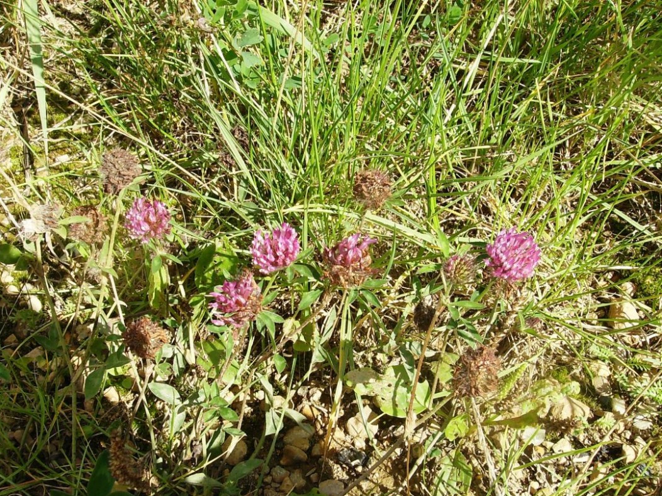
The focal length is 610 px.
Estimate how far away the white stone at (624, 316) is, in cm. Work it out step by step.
Endpoints: (608, 316), (639, 316)
Physical span ≈ 2.1 cm
Apparent span = 639 − 608 = 31 px
Depth = focal length × physical span / apparent span = 610 × 2.1 / 31 = 41.3 cm
